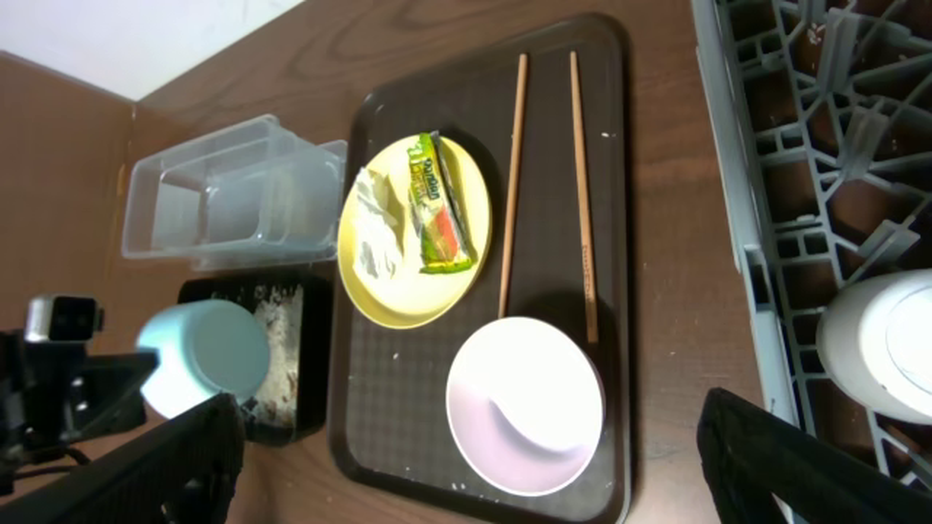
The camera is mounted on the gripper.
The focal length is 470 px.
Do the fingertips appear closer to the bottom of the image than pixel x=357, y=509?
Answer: no
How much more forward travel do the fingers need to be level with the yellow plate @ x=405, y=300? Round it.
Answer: 32 cm
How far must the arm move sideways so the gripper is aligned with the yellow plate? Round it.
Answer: left: 6 cm
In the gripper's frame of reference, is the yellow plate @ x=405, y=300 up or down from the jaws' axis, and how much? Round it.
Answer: down: 15 cm
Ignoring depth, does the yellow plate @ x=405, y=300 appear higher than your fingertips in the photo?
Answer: yes
